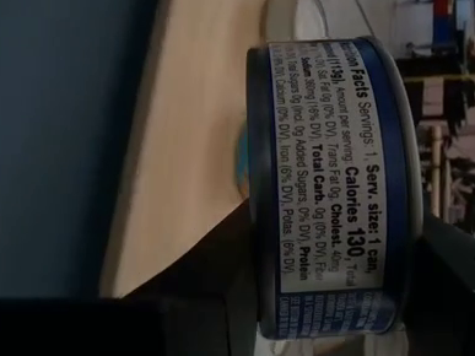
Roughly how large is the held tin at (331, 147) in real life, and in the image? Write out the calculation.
Real size ≈ 6.9 cm
Edge pixels: (324, 41), (345, 333)
Apparent size = √((345 − 324)² + (333 − 41)²) = 293 px
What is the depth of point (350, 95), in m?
0.087
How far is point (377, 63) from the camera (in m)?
0.093
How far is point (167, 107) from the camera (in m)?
0.245
